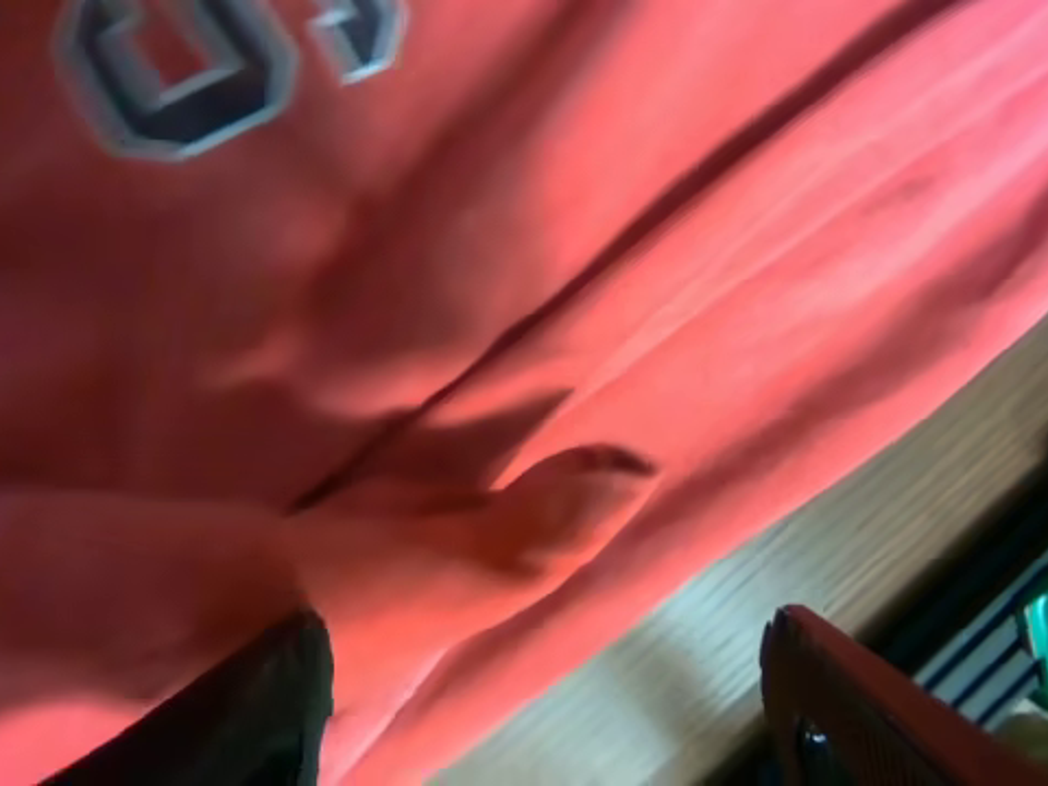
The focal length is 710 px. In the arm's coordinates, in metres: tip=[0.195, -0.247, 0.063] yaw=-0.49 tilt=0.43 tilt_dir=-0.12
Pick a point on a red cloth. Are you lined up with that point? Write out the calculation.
Red cloth: pixel (671, 230)
Going straight down, the gripper lands at: (438, 486)
Gap right in the image ≈ 0.048 m
Gap up in the image ≈ 0.050 m
Image right, in the arm's axes = (cos(yaw), sin(yaw)) = (cos(-0.49), sin(-0.49)) = (0.882, -0.471)
Image up, in the arm's axes = (-sin(yaw), cos(yaw)) = (0.471, 0.882)
Move = gap right × image right + gap up × image up = 0.048 × (0.882, -0.471) + 0.050 × (0.471, 0.882) = (0.066, 0.021) m
Goal = tip + move = (0.195, -0.247) + (0.066, 0.021) = (0.261, -0.226) m
Distance to move = √(0.066² + 0.021²) = 0.069 m
Lined up (within 0.02 m)? 0.069 ≥ 0.02, so no
